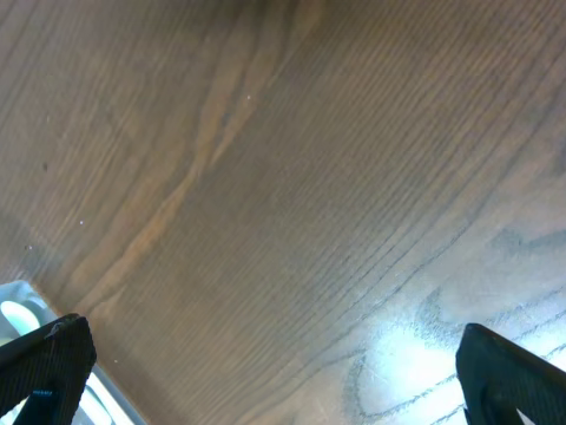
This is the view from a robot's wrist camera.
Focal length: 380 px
Query: Need depth of the point at (x=276, y=79) from the camera. Answer in mm.
Result: 272
Query: Say which is nearer to the lens: the point at (x=353, y=25) or the point at (x=298, y=305).
Result: point at (x=353, y=25)
Query: Which of these two is further from the camera: the point at (x=51, y=206), the point at (x=284, y=214)?
Result: point at (x=51, y=206)
Query: I need to know if the point at (x=460, y=305) is closer than 100 mm to the camera. Yes or no?
Result: no
Query: What's the z-distance of the point at (x=525, y=207) from the camera? Answer in mm.
Result: 240
Query: How far does the point at (x=353, y=25) sit from the point at (x=276, y=79)? Answer in mm.
Result: 62
Query: Between the point at (x=298, y=305) and the point at (x=460, y=305), what's the distance? Answer in mm.
Result: 113
